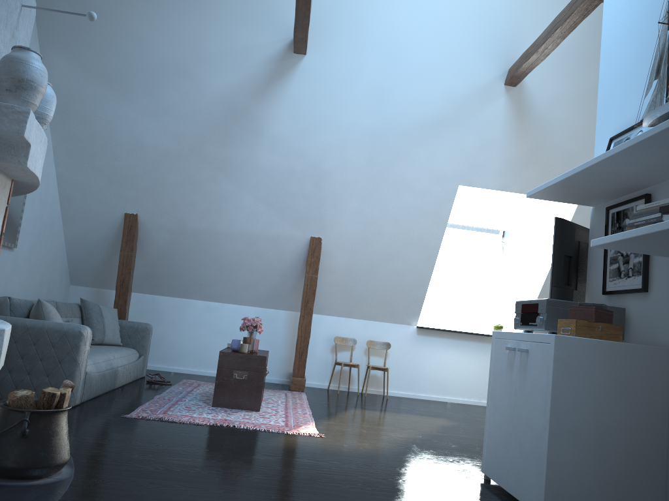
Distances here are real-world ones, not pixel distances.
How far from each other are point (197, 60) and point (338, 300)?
342 centimetres

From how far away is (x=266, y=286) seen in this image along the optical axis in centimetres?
747

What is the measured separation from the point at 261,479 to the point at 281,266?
440 centimetres

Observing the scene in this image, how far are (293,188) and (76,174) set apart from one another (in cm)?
248

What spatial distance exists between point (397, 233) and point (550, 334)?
13.5 feet

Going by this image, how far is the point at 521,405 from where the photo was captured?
3177 mm

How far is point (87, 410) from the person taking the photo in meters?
4.30

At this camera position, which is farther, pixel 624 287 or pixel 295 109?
pixel 295 109

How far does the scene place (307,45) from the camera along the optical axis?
223 inches

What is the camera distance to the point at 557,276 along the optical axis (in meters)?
3.82

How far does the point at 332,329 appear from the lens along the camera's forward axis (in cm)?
772

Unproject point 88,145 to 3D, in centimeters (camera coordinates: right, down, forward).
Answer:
(-272, -117, 640)

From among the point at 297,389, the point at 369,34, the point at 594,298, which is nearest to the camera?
the point at 594,298

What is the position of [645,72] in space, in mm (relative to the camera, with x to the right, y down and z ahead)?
(1874, -1074, 3495)

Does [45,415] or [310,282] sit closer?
[45,415]

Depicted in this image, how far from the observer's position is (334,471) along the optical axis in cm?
336

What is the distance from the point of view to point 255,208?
6.83m

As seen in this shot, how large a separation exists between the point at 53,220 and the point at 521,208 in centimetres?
568

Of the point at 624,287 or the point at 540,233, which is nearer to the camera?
the point at 624,287

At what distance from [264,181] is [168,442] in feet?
11.9

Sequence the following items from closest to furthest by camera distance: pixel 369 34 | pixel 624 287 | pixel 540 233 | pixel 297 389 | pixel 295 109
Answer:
1. pixel 624 287
2. pixel 369 34
3. pixel 295 109
4. pixel 297 389
5. pixel 540 233

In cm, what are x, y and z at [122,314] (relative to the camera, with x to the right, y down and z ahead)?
(-253, 77, 692)

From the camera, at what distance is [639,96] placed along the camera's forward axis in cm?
353
